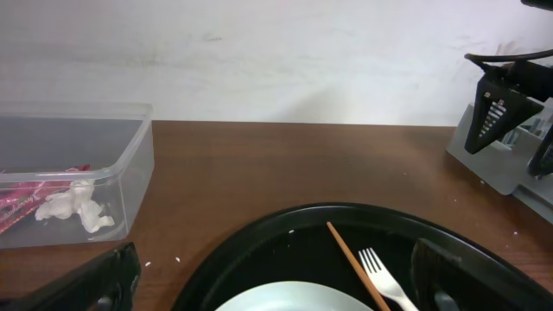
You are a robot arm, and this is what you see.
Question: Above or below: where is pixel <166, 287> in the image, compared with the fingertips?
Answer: below

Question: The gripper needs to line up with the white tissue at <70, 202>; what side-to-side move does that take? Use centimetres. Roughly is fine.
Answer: left by 20 centimetres

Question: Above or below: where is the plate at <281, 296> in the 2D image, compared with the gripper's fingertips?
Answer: below

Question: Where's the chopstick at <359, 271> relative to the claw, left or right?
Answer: right

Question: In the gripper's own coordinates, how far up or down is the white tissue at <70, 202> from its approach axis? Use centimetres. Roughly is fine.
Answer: down by 9 centimetres

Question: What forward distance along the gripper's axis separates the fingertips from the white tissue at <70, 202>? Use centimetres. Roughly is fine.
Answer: 15 centimetres

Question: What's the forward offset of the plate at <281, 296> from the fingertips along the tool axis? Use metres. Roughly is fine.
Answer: 0.10 metres

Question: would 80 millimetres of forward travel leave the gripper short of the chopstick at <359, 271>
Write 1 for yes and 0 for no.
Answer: 1

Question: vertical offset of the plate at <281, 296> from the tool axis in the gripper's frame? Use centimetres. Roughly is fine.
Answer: down by 15 centimetres

